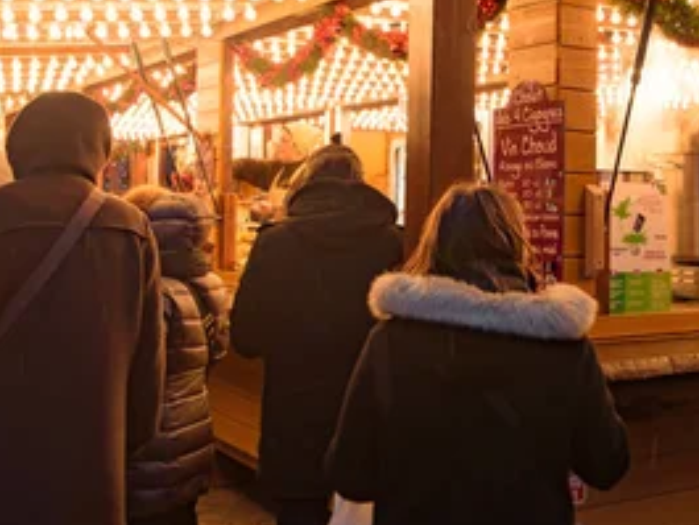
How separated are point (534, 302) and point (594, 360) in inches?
10.0

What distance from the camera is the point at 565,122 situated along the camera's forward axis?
5.04 metres

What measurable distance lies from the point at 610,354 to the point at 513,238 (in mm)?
2173

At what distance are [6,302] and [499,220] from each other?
59.1 inches

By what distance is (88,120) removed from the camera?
134 inches

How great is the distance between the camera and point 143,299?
11.4 feet

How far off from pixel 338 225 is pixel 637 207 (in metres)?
1.89

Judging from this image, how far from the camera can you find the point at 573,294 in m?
2.37

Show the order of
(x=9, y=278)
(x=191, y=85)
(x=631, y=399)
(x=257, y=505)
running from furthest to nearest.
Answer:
1. (x=191, y=85)
2. (x=257, y=505)
3. (x=631, y=399)
4. (x=9, y=278)

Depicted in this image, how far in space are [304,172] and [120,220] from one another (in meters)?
0.83

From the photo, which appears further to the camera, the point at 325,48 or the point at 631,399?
the point at 325,48

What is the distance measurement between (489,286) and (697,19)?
402 cm

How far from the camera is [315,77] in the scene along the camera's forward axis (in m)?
10.3

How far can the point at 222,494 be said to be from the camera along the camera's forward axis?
7.52m

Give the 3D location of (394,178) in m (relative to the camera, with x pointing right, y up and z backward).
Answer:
(0.40, 0.74, -9.56)

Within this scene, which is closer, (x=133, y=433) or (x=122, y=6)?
(x=133, y=433)

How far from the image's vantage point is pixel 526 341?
229cm

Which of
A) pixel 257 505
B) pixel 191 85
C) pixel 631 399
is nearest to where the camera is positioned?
pixel 631 399

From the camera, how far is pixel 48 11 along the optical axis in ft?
25.9

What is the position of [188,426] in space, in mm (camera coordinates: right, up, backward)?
(-572, -593, -4186)

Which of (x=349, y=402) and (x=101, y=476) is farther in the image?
(x=101, y=476)

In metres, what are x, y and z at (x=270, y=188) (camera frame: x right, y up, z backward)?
(-0.56, 0.55, -8.21)

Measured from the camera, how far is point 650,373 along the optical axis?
435cm
